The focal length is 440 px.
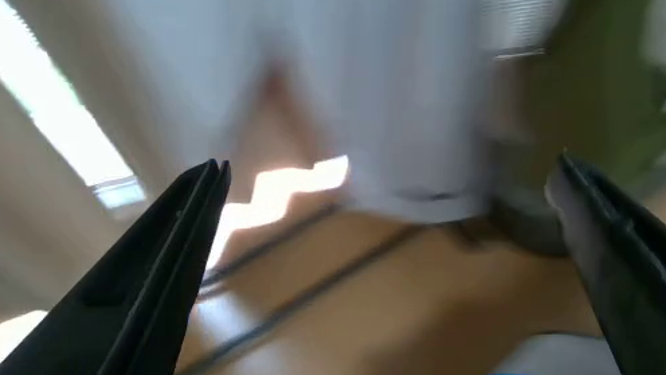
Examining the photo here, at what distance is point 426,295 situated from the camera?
2.941ft

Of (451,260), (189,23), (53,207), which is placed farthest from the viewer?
(451,260)

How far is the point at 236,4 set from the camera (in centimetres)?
45.3

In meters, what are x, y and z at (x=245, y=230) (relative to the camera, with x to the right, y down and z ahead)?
(-0.198, 0.097, 1.005)

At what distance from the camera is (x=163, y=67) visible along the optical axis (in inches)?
20.10

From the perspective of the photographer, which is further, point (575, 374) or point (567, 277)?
point (567, 277)

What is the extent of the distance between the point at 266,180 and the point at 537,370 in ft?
2.04

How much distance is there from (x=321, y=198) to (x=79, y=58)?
0.59 m

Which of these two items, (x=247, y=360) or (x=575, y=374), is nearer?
(x=575, y=374)

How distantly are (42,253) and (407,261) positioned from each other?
26.71 inches

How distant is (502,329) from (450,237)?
224 mm

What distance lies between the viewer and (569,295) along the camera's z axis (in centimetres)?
86.7

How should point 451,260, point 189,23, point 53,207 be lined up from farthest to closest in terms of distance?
point 451,260 → point 53,207 → point 189,23

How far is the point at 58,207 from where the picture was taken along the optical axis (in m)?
0.70

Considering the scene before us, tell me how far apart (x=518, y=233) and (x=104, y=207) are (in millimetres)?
803

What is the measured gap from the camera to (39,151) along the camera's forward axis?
2.054ft

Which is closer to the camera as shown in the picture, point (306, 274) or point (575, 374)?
point (575, 374)

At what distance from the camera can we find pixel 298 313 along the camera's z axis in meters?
0.89

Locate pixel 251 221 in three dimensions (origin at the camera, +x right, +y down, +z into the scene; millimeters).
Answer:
(-180, 74, 989)

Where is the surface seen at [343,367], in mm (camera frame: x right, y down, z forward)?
(20, 340, 825)

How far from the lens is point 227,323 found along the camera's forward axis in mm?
888

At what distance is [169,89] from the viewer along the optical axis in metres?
0.53

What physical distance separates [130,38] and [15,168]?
11.66 inches
